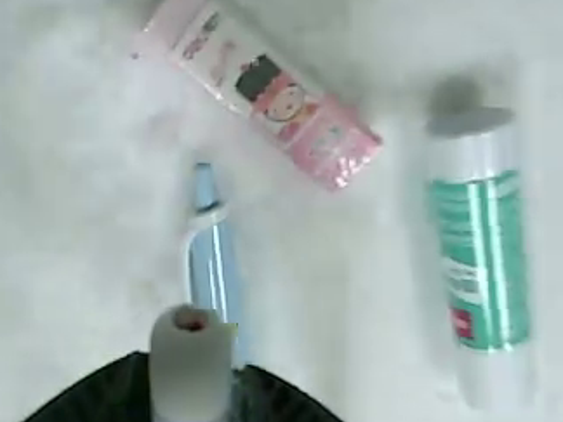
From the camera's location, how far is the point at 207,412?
0.125 m

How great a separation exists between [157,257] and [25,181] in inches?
1.59

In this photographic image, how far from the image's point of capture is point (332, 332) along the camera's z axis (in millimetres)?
228

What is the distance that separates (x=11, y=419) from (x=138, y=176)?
85 millimetres

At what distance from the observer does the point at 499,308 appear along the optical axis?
21.0 centimetres

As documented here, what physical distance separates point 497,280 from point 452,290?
0.013 meters

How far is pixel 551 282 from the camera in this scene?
232 mm

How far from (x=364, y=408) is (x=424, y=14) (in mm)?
115

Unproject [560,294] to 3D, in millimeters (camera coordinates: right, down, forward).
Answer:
(81, 25, 233)

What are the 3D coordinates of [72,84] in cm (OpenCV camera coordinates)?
(-5.2, -3.2, 19.6)

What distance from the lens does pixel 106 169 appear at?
20.4 centimetres

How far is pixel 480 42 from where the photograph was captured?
205mm

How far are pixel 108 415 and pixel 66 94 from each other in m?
0.103

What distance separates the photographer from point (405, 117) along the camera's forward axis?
8.25 inches

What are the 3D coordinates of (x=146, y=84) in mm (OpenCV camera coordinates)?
(-34, -32, 198)

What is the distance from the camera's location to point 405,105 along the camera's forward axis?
208mm

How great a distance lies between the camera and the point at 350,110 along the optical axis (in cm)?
20.5

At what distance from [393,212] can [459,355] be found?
0.146 feet
